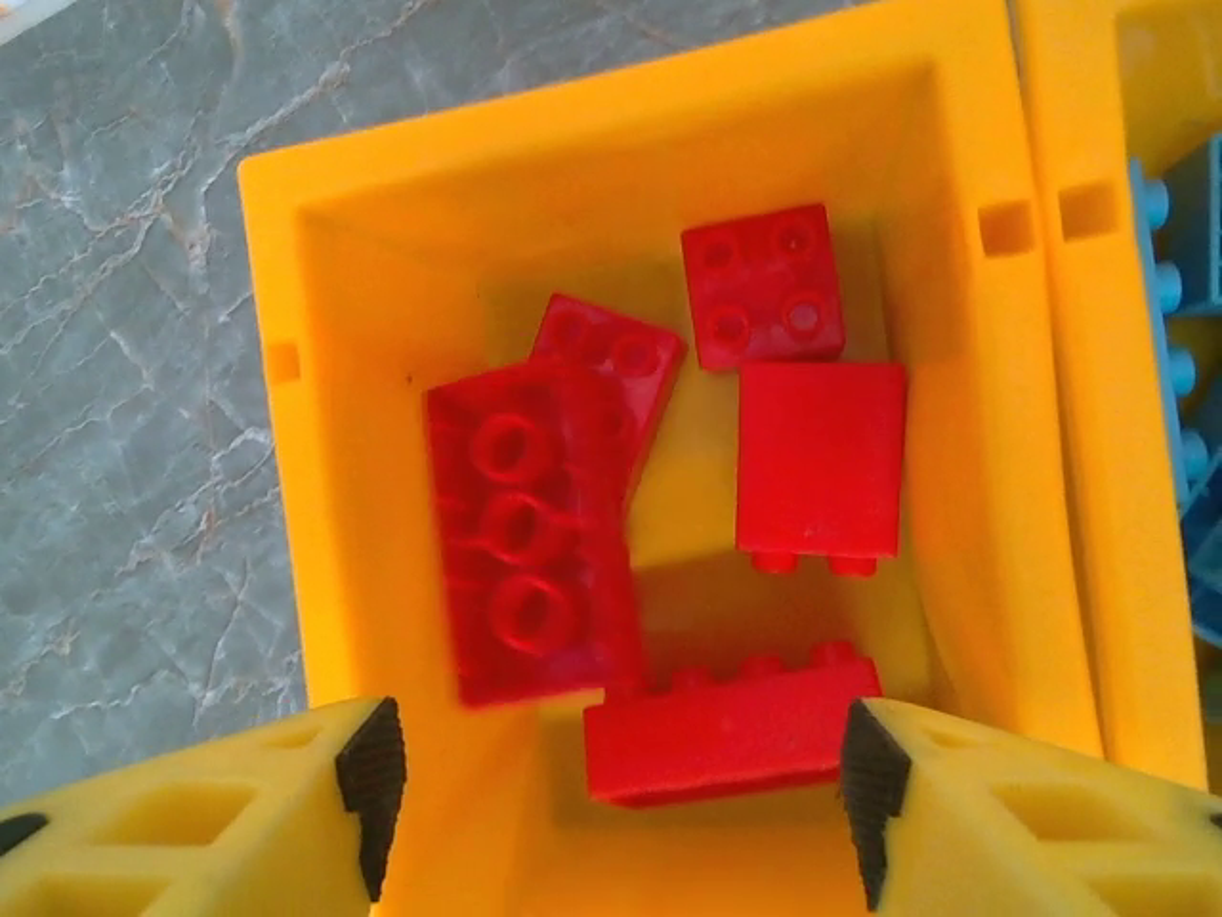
**how wide the red lego seen at (760,272) is? Measure in mm.**
31

**How far is the red lego seen at (760,272) from me, looking through this camera? Measure in mm.**
157

